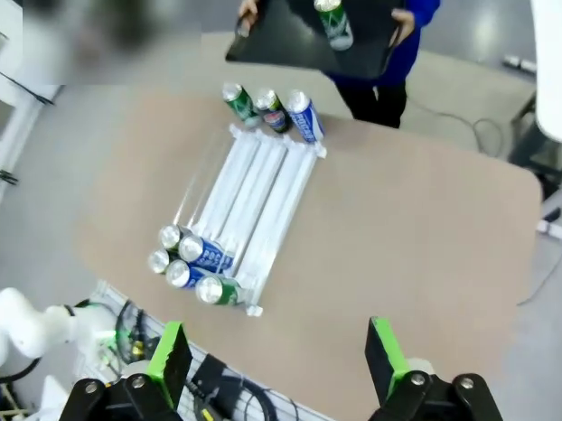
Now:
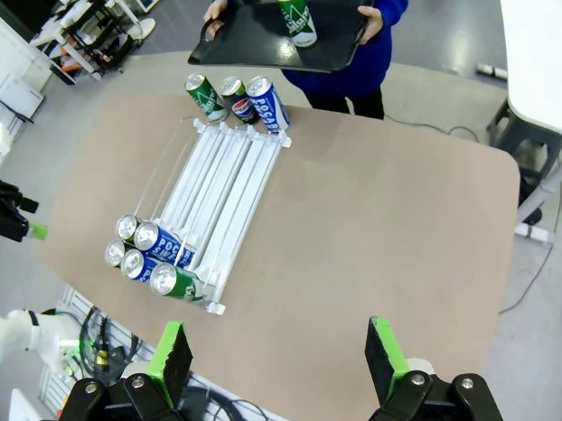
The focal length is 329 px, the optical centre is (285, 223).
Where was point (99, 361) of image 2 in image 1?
[135, 351]
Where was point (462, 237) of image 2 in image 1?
[482, 253]
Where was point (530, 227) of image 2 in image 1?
[549, 224]
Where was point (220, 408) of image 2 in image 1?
[252, 396]
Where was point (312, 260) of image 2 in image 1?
[344, 269]
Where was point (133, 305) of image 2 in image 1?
[173, 304]
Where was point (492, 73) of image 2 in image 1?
[518, 65]
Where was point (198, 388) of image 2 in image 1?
[233, 377]
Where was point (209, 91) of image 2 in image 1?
[245, 100]
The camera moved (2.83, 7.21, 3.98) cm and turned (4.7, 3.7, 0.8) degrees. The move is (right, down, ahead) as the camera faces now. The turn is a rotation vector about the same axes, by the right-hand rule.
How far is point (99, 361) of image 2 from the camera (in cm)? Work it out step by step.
Match in image 1: (135, 351)
Lens distortion: too large to triangulate
Depth by eye ≈ 76.8 cm
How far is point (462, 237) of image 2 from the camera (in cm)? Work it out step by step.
Match in image 1: (482, 253)
Lens distortion: too large to triangulate
Depth by eye ≈ 51.8 cm
